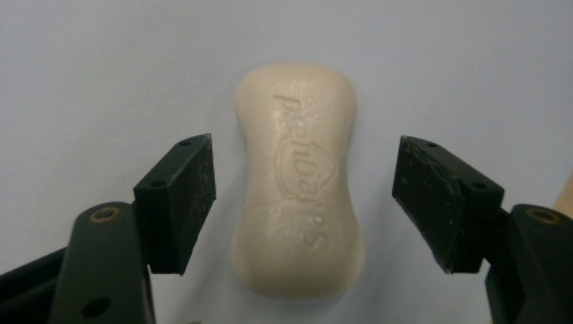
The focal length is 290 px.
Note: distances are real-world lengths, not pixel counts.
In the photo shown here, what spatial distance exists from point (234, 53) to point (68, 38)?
82mm

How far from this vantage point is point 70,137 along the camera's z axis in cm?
13.6

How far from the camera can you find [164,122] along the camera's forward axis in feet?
0.46

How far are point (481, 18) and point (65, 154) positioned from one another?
0.744ft

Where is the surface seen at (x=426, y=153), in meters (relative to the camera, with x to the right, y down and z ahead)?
(0.043, -0.003, 0.091)

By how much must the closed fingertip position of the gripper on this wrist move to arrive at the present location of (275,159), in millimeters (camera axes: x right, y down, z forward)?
(-9, 4, 3)

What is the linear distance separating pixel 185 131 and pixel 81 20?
0.261 ft

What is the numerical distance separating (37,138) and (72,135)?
0.051ft

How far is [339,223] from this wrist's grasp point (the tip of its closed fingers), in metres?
0.03

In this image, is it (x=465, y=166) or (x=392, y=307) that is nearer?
(x=465, y=166)

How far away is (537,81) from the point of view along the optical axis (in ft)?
0.52

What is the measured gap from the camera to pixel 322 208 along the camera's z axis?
4.20 inches

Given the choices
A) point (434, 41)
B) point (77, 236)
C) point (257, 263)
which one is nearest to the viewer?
point (77, 236)

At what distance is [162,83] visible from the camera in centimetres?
14.4

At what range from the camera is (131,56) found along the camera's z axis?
0.477 ft

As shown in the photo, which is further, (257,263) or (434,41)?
(434,41)

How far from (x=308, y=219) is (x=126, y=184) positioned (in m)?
0.09

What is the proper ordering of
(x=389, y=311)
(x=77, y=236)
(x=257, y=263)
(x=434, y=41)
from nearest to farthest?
(x=77, y=236), (x=257, y=263), (x=389, y=311), (x=434, y=41)

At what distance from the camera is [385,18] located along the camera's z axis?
158 mm

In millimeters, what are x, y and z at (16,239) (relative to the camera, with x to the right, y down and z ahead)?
(-117, 34, 127)

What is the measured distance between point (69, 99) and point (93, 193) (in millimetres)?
48

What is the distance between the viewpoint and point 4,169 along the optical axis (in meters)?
0.13

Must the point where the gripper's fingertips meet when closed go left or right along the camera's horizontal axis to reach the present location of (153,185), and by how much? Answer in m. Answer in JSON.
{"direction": "left", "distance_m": 0.038}

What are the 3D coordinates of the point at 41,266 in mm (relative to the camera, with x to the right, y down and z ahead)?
(-53, 23, 63)

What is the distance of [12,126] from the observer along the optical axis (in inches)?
5.33

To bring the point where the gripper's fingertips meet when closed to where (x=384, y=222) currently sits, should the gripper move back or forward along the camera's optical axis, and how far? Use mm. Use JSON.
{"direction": "forward", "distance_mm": 31}

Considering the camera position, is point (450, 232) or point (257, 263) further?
point (257, 263)
